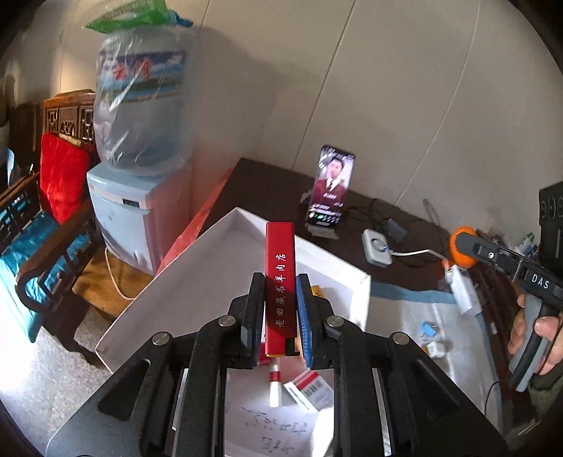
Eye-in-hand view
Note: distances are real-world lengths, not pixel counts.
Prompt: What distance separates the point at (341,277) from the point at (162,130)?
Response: About 51.2 centimetres apart.

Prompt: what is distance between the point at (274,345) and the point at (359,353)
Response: 5.0 centimetres or so.

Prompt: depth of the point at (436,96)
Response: Close to 43.9 centimetres.

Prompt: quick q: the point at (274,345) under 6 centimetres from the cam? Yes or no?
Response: no

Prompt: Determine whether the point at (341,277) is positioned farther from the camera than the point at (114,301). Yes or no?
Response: no

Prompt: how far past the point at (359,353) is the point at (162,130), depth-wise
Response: Looks like 37.3 centimetres.

